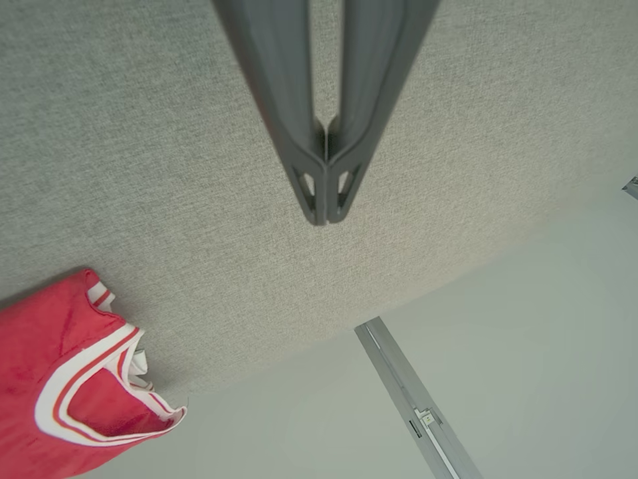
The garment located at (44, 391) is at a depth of 8.1 in.
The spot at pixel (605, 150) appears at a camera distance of 15.2 in.
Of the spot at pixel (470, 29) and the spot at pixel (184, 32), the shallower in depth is the spot at pixel (184, 32).
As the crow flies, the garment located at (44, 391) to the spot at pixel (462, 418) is 26.9 in.
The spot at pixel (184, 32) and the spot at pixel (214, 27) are 0.5 in apart.
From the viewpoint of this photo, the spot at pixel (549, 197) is 16.1 in away.
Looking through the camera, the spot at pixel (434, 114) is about 8.9 in away.
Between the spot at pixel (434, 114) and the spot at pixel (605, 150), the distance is 12.7 in.
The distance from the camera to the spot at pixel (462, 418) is 25.2 in.
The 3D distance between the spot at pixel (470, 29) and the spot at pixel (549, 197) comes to 12.0 in.
